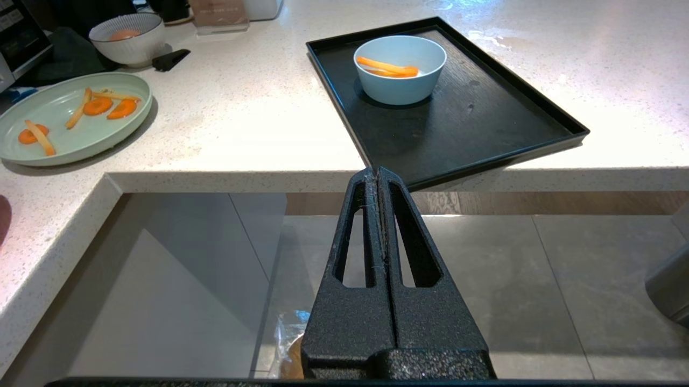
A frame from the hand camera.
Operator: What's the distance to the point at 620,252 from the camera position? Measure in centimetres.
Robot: The camera is 122.4 cm from the point at 620,252.
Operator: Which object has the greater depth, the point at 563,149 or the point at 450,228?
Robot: The point at 450,228, it's more distant.
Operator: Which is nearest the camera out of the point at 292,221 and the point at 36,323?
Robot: The point at 36,323 is the nearer one.
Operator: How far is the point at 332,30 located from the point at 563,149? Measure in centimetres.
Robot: I get 46.4 cm.
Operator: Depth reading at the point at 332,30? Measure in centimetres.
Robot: It's roughly 67.0 cm from the lens.
